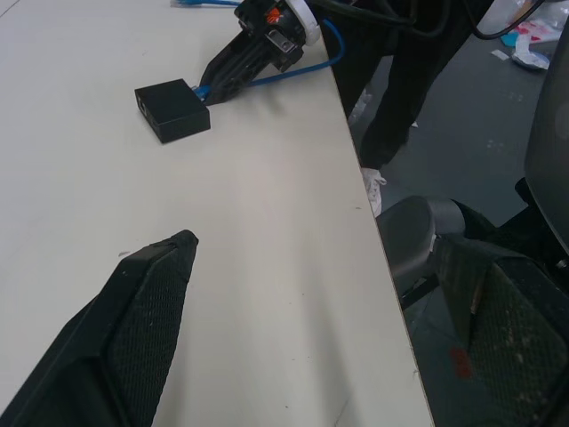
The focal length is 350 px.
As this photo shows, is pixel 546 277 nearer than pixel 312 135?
Yes

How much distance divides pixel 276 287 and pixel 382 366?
0.232ft

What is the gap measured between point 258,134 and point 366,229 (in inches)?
4.56

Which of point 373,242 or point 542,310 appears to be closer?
point 542,310

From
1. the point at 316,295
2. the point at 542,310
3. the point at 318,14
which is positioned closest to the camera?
the point at 542,310

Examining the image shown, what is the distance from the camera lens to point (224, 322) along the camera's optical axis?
0.194 meters

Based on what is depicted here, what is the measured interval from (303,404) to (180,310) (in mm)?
112

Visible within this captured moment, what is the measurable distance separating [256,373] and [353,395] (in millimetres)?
49

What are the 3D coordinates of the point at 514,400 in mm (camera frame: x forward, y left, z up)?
(67, -44, -35)

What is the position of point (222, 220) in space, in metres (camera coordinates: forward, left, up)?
(0.236, 0.040, -0.003)

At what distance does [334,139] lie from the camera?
0.296 meters

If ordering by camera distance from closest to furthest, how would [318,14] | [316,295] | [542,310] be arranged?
[542,310], [316,295], [318,14]

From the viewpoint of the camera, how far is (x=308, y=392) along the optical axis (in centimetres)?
17.5

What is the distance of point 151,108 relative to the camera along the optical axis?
0.272 meters

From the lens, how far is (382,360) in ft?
0.618

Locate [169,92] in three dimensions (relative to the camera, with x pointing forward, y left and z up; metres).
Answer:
(0.286, 0.092, 0.098)

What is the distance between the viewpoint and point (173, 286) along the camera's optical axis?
8.4cm

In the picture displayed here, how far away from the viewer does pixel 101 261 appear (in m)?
0.206

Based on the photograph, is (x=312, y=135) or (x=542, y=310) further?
(x=312, y=135)

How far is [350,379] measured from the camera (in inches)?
7.13

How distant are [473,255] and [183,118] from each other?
0.777ft

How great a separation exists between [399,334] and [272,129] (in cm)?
18.1

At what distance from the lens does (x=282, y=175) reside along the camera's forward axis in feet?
0.865
